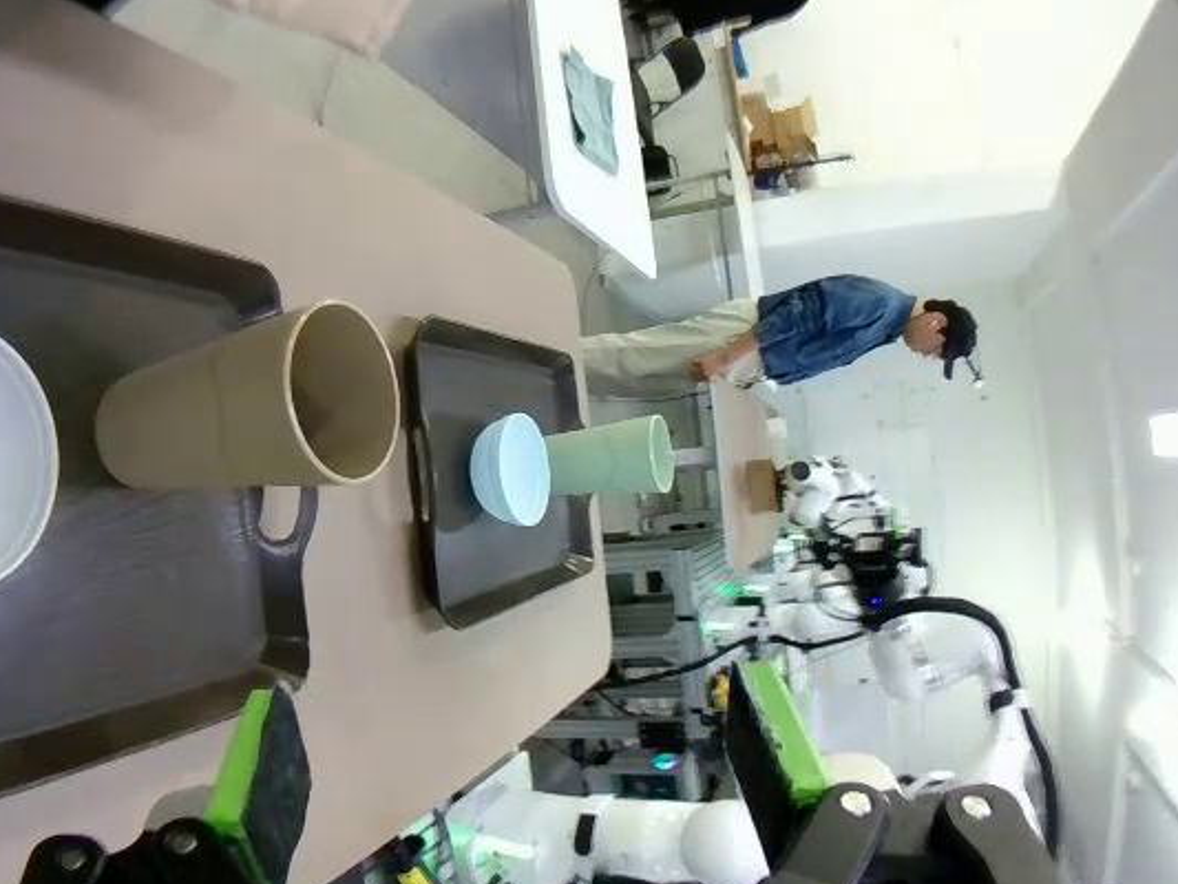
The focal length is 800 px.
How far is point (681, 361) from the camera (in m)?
2.541
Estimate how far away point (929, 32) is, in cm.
398.0
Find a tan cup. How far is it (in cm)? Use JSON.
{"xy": [222, 436], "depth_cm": 34.4}
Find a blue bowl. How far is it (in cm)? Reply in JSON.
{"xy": [511, 454], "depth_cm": 77.1}
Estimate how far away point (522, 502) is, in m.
0.778
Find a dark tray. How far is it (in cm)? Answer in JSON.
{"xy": [153, 608], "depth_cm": 41.6}
